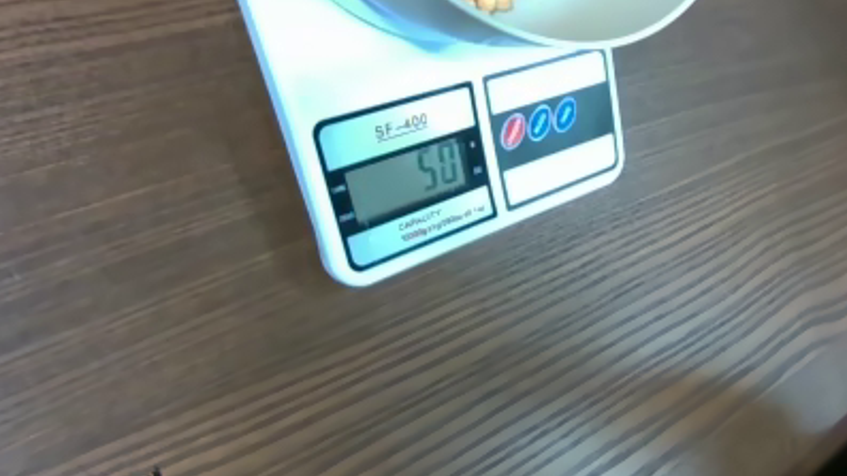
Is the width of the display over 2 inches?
Nope.
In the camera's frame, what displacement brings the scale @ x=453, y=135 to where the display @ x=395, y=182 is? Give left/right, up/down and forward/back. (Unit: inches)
left 0.8, down 0.8 and back 0.4
